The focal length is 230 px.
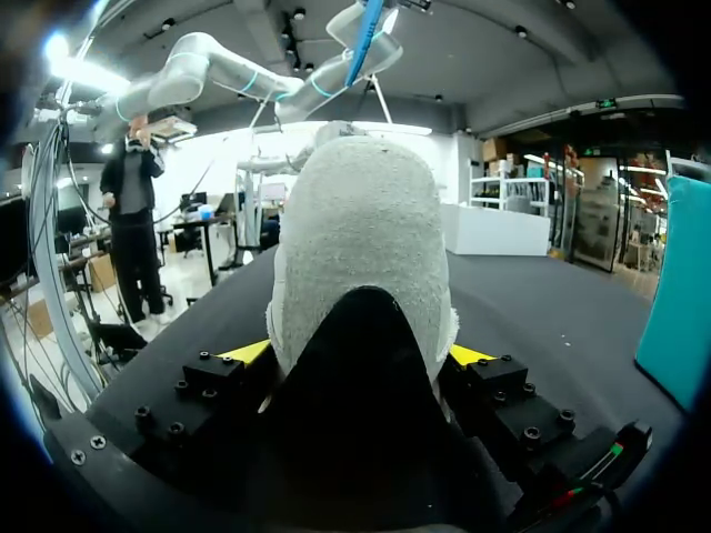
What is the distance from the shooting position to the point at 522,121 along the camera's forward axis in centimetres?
278.2

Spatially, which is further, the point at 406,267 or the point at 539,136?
the point at 539,136

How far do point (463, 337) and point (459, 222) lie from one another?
0.326 m

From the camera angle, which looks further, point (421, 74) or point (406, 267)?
point (421, 74)

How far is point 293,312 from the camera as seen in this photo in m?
0.073

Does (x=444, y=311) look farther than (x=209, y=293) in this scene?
No

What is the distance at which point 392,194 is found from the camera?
0.066 meters

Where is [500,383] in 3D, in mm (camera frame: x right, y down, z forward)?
(49, 42, 62)

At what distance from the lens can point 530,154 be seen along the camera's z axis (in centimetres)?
364.5

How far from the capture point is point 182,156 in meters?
3.943

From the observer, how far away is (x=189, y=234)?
10.955 feet

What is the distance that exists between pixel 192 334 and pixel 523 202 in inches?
145.51

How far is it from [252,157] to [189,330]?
75.39 inches

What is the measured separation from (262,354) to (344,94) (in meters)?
5.116

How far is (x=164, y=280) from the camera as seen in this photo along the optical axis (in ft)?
7.497

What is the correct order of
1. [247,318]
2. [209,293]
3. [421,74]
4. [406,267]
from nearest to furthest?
[406,267] → [247,318] → [209,293] → [421,74]

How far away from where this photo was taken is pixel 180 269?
274.2 centimetres

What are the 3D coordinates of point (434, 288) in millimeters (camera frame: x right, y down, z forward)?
(25, 9, 74)

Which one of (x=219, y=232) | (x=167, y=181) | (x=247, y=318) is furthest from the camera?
(x=167, y=181)

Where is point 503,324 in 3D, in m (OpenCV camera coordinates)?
(0.134, 0.057, 0.180)

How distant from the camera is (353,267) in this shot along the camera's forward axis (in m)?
0.068

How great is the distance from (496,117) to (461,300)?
4741 mm

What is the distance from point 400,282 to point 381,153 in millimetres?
39
